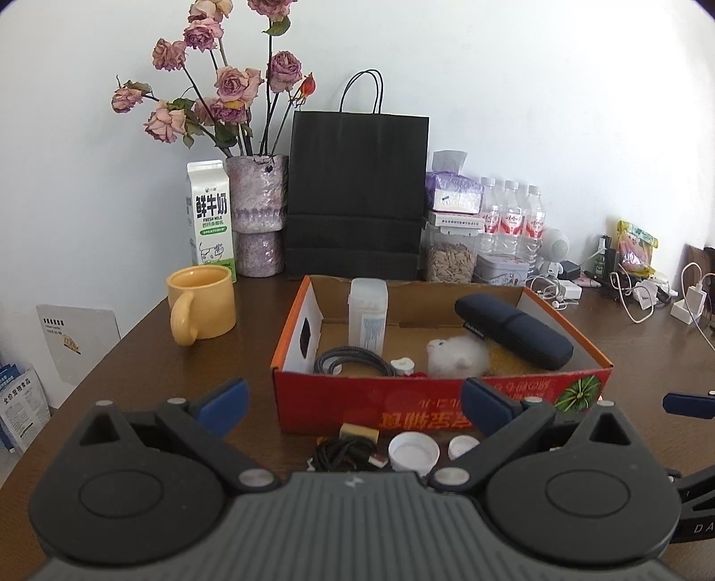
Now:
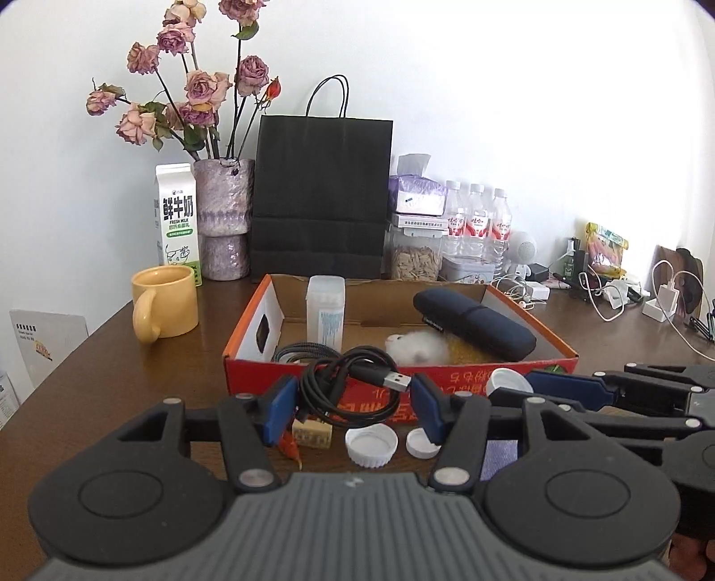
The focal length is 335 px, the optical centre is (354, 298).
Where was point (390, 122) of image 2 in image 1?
[426, 118]
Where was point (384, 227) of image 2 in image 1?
[420, 224]
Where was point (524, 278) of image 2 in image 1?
[556, 276]
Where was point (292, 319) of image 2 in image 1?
[330, 320]
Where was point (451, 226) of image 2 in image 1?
[486, 224]
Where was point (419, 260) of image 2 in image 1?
[455, 258]
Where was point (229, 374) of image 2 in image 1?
[277, 386]
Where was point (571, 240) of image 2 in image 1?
[602, 238]
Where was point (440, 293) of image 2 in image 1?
[480, 300]
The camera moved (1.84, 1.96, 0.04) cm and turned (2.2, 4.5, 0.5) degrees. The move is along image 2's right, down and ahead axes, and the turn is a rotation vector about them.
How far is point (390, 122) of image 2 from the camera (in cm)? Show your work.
Match in image 1: (426, 118)
Lens distortion: too large to triangulate
Depth ≈ 55.4 cm
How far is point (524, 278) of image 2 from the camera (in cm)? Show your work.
Match in image 1: (556, 276)
Lens distortion: too large to triangulate
Depth ≈ 76.9 cm
